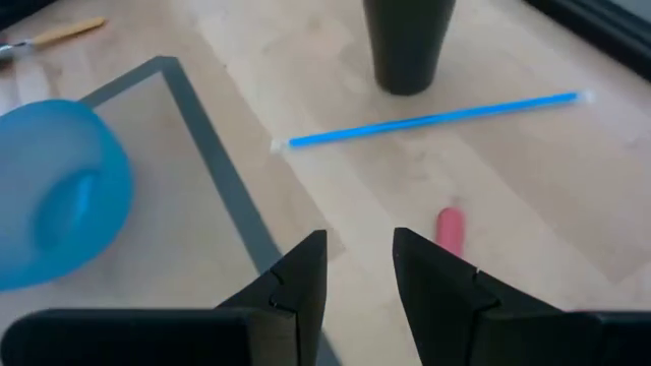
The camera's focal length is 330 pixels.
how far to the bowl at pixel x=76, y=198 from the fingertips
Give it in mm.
~350mm
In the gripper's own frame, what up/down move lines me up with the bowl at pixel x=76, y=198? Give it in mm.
75mm down
